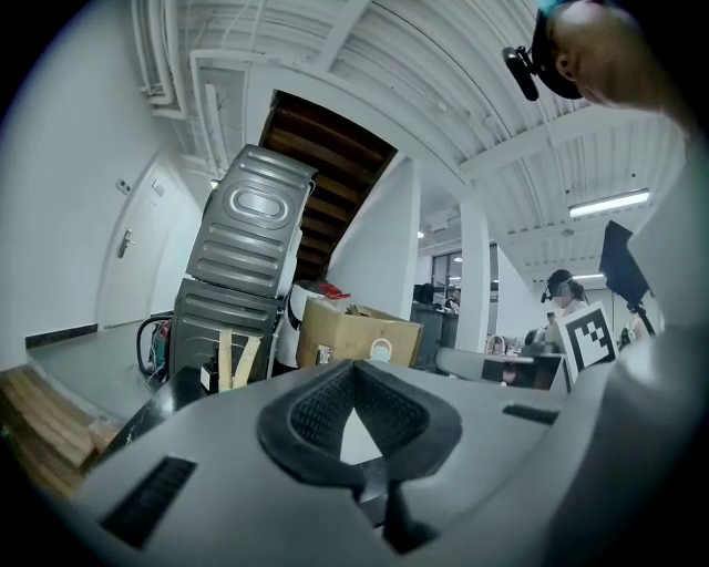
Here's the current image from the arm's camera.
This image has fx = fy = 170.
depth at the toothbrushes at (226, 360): 0.3 metres.
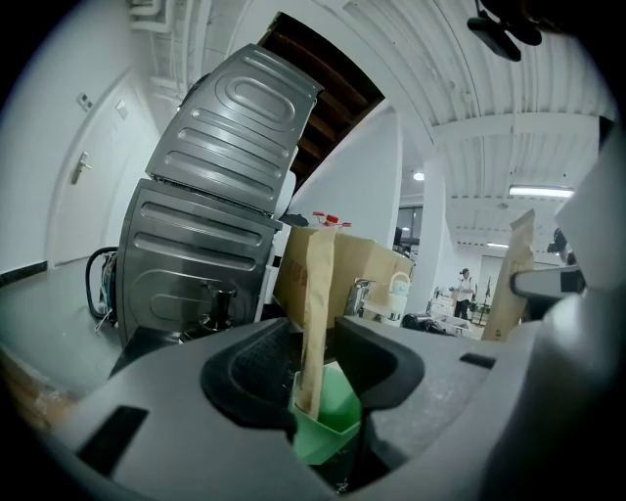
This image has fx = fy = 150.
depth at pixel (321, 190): 1.8 metres.
